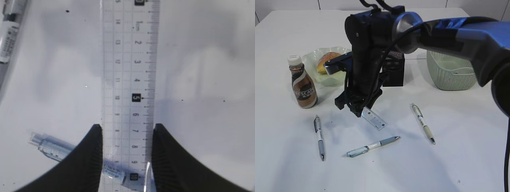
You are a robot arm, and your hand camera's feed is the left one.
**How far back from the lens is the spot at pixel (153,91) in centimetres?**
~10.5 centimeters

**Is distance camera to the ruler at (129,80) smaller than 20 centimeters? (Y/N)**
Y

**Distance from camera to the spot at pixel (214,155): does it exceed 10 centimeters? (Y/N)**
Y

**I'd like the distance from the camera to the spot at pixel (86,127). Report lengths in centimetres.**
~17.8 centimeters

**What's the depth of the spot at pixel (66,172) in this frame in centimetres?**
~7.1 centimeters

